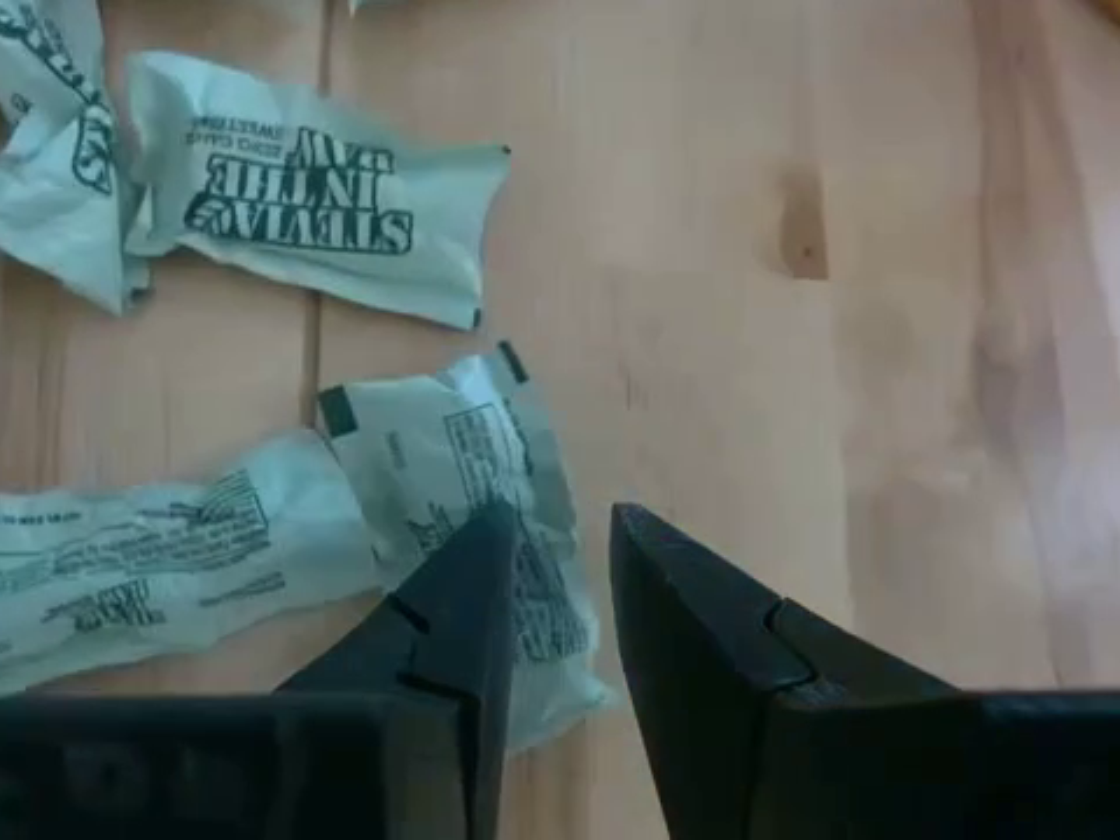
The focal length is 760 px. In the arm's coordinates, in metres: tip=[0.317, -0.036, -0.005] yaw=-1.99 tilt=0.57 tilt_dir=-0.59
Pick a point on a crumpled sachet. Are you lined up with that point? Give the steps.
Crumpled sachet: at (474, 505)
Going straight down, the gripper lands at: (574, 547)
Offset right in the picture ≈ -0.015 m
Offset up in the picture ≈ 0.006 m
Picture right, in the arm's axes = (cos(yaw), sin(yaw)) = (cos(-1.99), sin(-1.99)) = (-0.407, -0.913)
Picture up, in the arm's axes = (-sin(yaw), cos(yaw)) = (0.913, -0.407)
Move = offset right · picture right + offset up · picture up = -0.015 · (-0.407, -0.913) + 0.006 · (0.913, -0.407) = (0.012, 0.011) m
Goal = tip + move = (0.317, -0.036) + (0.012, 0.011) = (0.329, -0.025) m
Length of the move = √(0.012² + 0.011²) = 0.016 m
Lined up (within 0.02 m)? 0.016 < 0.02, so yes
